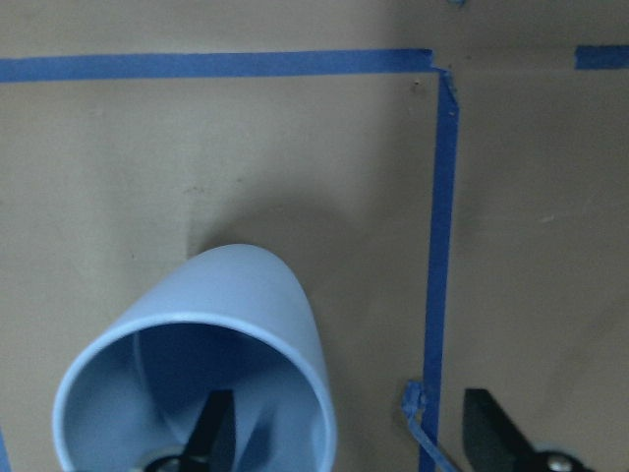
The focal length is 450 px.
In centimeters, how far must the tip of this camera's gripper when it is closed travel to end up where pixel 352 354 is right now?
7.9

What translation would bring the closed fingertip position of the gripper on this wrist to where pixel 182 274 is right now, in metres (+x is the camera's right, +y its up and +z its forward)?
(-0.062, 0.044, 0.008)

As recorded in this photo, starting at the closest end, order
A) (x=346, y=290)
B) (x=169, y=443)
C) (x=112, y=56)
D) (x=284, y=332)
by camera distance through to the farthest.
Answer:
(x=284, y=332) < (x=169, y=443) < (x=112, y=56) < (x=346, y=290)

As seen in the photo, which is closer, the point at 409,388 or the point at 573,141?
the point at 573,141

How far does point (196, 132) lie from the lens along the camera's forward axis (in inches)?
8.05

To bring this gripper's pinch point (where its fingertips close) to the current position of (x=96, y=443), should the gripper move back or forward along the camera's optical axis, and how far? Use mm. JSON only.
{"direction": "back", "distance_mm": 20}

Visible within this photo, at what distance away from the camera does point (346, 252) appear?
0.222m

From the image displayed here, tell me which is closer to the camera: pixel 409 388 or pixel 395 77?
pixel 395 77

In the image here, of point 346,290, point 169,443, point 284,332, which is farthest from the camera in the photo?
point 346,290

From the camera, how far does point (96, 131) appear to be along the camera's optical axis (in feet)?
0.667

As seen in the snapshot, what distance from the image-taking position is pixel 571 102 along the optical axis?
0.205 m

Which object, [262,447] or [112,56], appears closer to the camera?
[262,447]

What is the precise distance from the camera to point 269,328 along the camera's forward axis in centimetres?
12.9

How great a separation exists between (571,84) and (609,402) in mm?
176

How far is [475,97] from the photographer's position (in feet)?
0.667

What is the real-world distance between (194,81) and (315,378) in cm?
13.8

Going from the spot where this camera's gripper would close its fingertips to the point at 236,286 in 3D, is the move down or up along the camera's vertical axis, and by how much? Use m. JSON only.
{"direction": "up", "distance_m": 0.041}

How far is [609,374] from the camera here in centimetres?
24.7

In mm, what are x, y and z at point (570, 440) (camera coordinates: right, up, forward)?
(144, -117, 259)

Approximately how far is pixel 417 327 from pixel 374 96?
117 mm

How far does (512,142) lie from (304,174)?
97 millimetres

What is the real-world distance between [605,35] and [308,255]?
16.5 cm

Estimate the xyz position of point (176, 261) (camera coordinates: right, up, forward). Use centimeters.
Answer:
(-6.9, -1.3, 22.2)

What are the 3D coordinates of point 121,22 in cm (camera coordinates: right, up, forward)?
(-8.3, 9.0, 19.1)

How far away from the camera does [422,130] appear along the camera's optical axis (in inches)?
8.14

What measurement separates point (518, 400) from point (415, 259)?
0.342ft

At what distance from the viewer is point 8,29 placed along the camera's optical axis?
19.0cm
